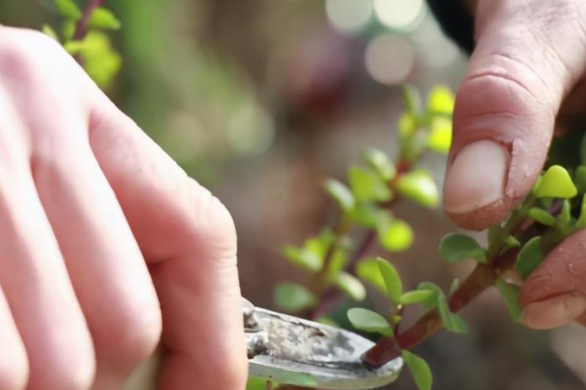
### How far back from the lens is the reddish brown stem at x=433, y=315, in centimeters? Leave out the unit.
25.2

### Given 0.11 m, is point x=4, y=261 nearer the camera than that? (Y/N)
N

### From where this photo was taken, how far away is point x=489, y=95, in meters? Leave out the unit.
0.268

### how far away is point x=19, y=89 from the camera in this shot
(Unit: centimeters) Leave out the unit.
20.5

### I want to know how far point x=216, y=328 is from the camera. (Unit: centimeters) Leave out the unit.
21.1

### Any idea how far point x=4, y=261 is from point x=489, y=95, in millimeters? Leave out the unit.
125

